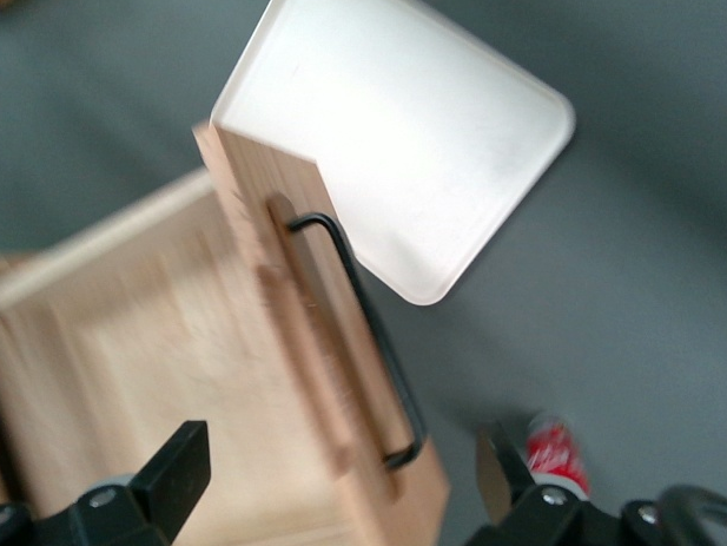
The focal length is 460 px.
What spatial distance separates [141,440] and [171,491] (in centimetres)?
30.5

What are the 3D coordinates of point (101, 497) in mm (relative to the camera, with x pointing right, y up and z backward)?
(-56, -48, -97)

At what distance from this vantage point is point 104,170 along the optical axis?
0.681m

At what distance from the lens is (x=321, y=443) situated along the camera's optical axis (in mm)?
228

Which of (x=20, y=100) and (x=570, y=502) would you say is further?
(x=20, y=100)

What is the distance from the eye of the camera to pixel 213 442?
362 millimetres

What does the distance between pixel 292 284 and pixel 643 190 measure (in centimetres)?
39.7

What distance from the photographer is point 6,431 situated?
1.191ft

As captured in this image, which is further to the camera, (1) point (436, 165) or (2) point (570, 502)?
(1) point (436, 165)

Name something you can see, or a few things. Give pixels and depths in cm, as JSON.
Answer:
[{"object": "handle", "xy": [372, 331], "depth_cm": 28.1}, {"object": "drawer", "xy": [160, 343], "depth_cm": 36.6}]

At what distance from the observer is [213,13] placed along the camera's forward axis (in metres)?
0.596

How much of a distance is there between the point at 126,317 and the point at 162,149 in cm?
35.8

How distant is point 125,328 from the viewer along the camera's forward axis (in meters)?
0.372

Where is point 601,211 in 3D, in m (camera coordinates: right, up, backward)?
(0.249, 0.064, -0.470)

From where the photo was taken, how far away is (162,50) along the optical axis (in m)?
0.627

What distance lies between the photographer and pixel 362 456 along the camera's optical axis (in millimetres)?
240

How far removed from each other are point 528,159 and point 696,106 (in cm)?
16.0

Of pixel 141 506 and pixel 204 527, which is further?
pixel 204 527
